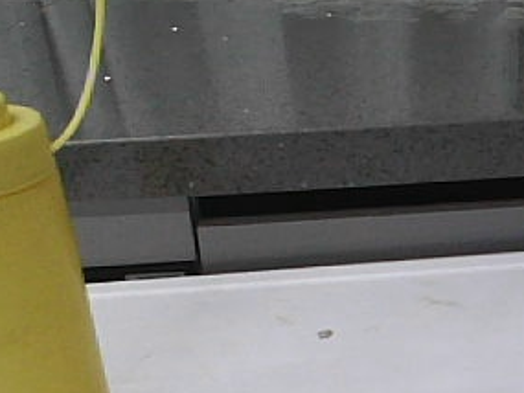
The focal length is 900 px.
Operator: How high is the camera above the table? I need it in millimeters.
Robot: 263 mm
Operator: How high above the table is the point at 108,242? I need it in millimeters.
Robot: 22 mm
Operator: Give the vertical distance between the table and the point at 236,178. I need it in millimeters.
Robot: 67 mm
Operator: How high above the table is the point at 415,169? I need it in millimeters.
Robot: 66 mm
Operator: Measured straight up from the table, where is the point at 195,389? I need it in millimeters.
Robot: 0 mm
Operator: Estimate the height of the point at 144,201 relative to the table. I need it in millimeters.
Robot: 50 mm
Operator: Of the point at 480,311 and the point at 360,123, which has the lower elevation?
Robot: The point at 480,311
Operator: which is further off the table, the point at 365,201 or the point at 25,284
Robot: The point at 25,284
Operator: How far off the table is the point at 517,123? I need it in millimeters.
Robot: 91 mm
